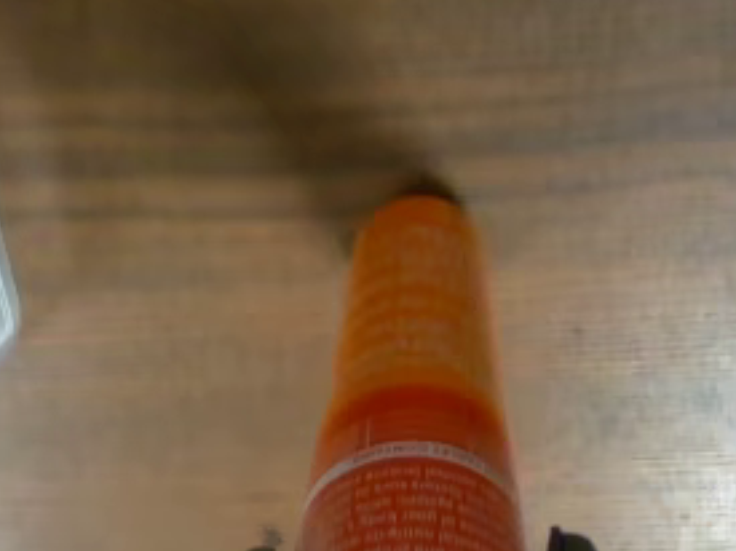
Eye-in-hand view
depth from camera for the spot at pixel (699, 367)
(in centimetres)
19 cm
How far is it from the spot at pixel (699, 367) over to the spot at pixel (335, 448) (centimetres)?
12 cm
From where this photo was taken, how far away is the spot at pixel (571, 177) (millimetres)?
181 mm
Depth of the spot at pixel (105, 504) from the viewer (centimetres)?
22 cm
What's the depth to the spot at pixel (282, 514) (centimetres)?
22 cm
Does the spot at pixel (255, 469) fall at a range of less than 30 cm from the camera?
Yep
